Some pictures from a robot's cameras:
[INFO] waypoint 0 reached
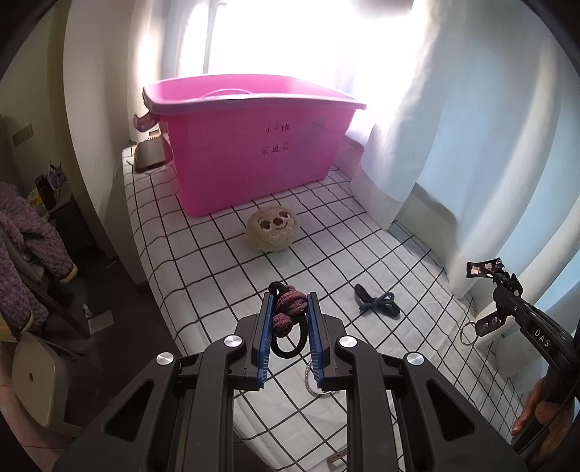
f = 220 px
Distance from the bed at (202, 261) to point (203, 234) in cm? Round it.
5
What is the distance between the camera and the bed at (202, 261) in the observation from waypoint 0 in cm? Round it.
28
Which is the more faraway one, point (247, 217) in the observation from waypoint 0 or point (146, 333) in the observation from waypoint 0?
point (146, 333) in the observation from waypoint 0
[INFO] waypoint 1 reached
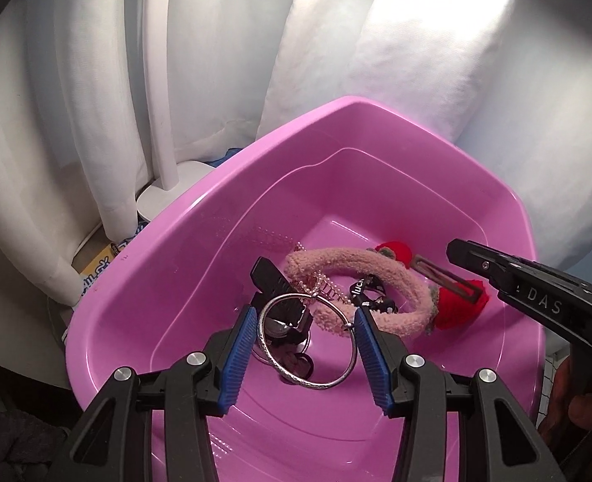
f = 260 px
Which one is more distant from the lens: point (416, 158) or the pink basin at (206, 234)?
point (416, 158)
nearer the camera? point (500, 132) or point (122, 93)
point (122, 93)
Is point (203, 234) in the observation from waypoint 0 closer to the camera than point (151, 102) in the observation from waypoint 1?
no
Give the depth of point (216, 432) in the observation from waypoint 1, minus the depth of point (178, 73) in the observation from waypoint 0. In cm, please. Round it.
-21
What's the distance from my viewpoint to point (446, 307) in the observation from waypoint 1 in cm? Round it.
21
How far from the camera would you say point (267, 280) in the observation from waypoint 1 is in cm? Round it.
18
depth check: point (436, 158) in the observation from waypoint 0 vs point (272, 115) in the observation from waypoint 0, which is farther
point (436, 158) in the observation from waypoint 0
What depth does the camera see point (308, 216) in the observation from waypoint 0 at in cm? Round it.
38
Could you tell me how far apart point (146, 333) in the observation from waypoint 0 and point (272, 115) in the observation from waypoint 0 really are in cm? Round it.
105
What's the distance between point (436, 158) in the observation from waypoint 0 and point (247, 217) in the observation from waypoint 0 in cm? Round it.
36
